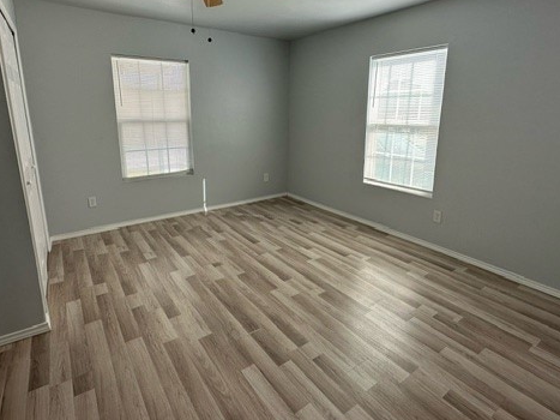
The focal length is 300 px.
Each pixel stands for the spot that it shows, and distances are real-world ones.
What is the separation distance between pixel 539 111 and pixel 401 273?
172 centimetres

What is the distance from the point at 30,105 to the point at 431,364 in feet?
13.4

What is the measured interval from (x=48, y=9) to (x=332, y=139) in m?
3.55

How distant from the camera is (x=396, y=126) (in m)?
3.39

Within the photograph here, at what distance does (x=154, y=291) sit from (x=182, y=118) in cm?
239

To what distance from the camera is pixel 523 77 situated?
2357 mm

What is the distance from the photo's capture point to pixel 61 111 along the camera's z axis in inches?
122

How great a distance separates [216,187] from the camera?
4.50 m

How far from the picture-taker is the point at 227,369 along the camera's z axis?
180 cm

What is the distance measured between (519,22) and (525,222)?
1634 mm

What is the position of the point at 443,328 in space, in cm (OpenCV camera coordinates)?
(110, 78, 215)

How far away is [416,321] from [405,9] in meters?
3.03

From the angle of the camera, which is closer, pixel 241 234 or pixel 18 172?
pixel 18 172

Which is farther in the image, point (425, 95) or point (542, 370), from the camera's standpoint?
point (425, 95)

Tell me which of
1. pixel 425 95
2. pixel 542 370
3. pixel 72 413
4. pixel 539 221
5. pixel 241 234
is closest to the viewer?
pixel 72 413

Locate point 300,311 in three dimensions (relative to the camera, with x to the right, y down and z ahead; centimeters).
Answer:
(15, 73, 230)

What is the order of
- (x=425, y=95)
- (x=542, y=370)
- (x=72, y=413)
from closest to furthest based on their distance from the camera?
(x=72, y=413) → (x=542, y=370) → (x=425, y=95)

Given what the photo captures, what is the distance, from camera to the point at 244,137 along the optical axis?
15.0 feet

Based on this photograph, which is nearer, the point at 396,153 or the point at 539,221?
the point at 539,221

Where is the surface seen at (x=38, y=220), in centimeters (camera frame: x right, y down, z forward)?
(-213, 7, 262)

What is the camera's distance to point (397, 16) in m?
3.08

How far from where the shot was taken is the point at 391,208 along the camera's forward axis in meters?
3.65

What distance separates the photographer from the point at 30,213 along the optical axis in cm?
194
